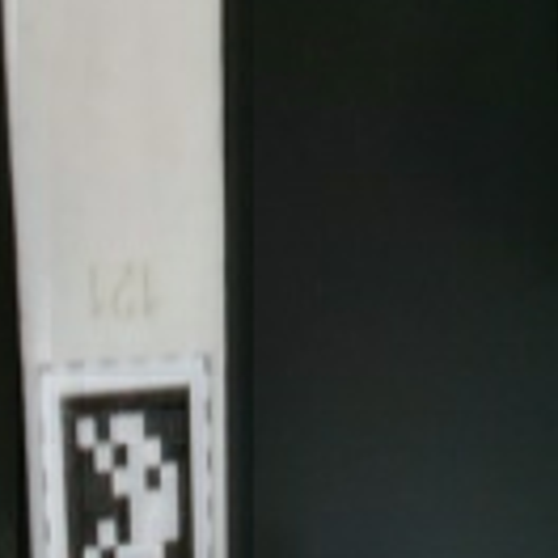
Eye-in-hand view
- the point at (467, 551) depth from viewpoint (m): 0.15
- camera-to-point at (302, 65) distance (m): 0.13
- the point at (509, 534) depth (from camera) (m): 0.15
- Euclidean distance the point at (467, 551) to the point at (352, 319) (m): 0.04
